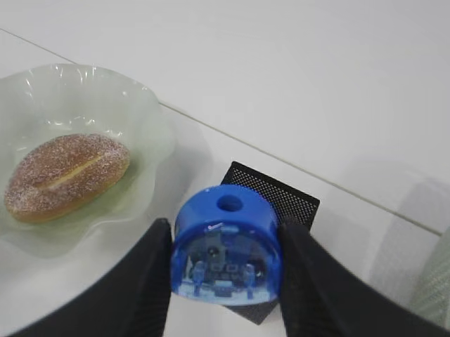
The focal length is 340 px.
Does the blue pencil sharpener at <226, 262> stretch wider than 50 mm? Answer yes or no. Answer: No
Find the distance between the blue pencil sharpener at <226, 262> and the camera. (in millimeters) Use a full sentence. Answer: The camera is separated from the blue pencil sharpener at <226, 262> by 106 mm.
